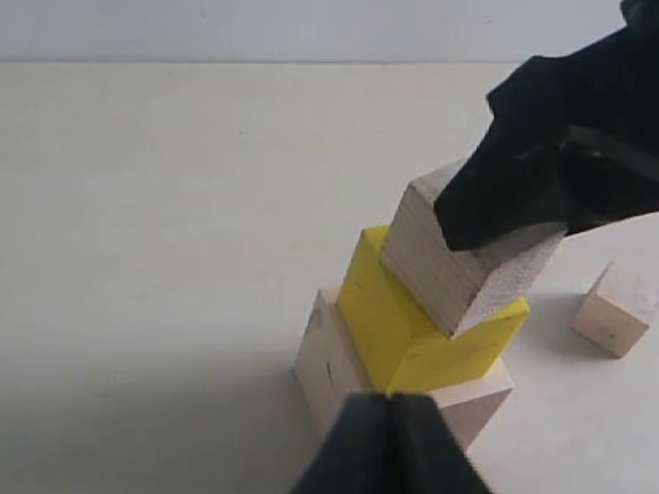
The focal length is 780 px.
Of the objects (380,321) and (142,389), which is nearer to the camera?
(380,321)

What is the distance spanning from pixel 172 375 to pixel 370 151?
0.241 metres

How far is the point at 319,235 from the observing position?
0.531 meters

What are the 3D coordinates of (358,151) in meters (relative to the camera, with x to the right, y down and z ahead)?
(0.022, -0.073, 0.594)

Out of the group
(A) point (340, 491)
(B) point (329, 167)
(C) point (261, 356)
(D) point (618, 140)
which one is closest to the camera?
(A) point (340, 491)

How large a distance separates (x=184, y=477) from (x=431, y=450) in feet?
1.105

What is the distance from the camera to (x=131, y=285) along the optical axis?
1.564ft

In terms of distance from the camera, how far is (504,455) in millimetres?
452

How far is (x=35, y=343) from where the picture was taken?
0.441 m

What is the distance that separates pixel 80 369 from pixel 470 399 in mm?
211

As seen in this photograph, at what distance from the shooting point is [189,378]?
444 mm

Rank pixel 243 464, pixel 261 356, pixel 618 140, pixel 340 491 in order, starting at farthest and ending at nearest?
1. pixel 261 356
2. pixel 243 464
3. pixel 618 140
4. pixel 340 491

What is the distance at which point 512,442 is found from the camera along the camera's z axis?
458 mm

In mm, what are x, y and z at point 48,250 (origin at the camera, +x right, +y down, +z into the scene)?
(-166, 2, 481)

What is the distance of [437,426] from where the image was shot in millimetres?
104

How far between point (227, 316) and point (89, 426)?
0.099 metres

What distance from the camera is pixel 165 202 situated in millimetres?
524

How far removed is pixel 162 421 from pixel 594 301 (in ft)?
0.913

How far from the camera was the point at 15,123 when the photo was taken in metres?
0.541

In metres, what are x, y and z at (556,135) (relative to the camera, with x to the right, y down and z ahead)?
(0.069, -0.034, 0.234)

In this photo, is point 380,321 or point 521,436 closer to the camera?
point 380,321

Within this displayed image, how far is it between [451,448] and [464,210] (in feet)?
0.614

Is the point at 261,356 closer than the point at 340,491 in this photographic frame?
No
